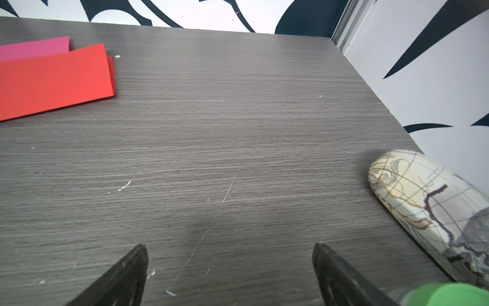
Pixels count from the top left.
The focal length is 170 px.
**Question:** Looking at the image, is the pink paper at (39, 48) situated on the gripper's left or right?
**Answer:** left

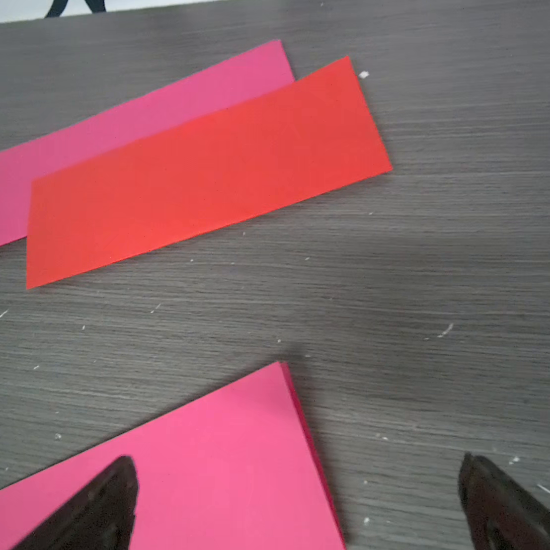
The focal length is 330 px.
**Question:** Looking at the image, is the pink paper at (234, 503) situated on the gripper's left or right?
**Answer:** left

